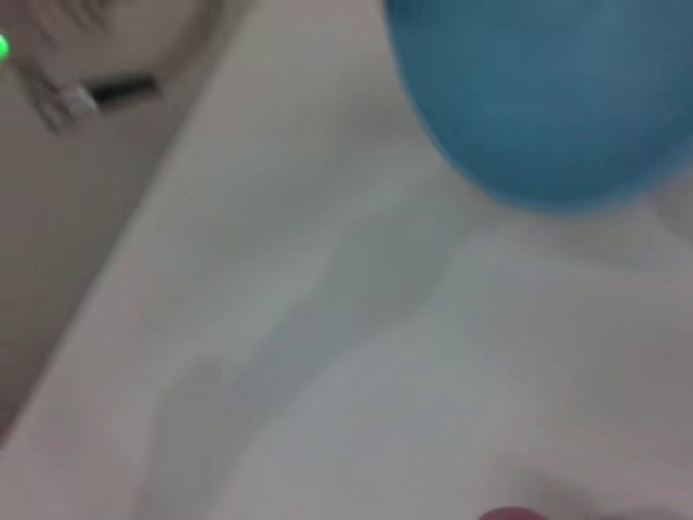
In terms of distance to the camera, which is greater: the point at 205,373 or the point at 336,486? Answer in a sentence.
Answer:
The point at 205,373 is further.
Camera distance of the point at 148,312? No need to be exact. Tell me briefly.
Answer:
60 cm from the camera.
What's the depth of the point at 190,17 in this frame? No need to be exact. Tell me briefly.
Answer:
Depth: 78 cm.
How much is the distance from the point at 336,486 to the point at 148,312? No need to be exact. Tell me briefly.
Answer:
~33 cm
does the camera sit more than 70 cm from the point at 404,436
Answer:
nope
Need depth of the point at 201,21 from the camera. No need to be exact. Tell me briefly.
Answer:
Maybe 78 cm.
